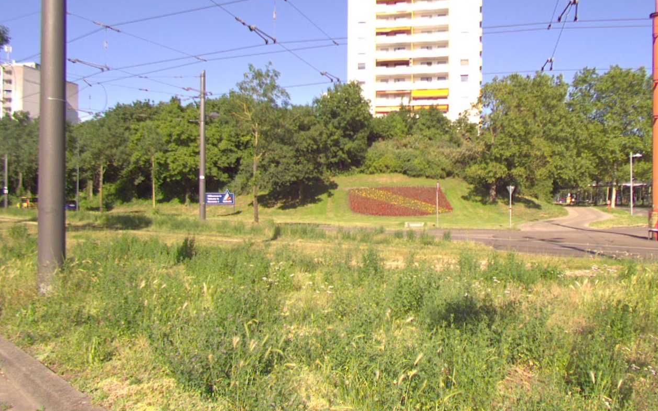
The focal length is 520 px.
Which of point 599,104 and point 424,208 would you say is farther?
point 599,104

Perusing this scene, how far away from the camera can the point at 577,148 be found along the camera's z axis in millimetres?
67956

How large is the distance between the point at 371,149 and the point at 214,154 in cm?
1631

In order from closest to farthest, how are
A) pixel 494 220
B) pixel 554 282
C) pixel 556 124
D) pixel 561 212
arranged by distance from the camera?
1. pixel 554 282
2. pixel 494 220
3. pixel 561 212
4. pixel 556 124

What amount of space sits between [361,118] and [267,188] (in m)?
12.4

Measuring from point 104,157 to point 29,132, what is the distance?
770 inches

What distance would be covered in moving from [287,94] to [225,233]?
25.0ft

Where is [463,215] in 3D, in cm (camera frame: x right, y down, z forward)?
(1139, 83, 4330)

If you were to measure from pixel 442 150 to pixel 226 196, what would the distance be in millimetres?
23709

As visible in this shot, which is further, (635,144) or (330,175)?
(635,144)

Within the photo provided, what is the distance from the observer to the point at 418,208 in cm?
4456

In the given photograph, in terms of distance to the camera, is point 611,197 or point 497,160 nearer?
point 497,160

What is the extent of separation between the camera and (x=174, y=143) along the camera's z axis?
177 ft

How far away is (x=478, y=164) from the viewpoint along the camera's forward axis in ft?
169

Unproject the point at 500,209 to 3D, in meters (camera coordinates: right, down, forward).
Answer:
(15.48, 0.35, 45.86)

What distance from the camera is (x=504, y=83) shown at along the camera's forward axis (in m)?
47.1

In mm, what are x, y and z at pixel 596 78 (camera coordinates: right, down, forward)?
(37615, -17371, 70082)

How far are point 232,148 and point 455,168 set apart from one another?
23682 millimetres

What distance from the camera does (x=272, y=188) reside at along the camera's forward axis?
5408cm

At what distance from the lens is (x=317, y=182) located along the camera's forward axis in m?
54.3

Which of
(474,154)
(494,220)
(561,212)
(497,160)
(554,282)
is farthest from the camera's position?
(561,212)

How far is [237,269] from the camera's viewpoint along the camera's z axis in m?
7.36

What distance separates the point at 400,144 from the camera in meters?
56.3
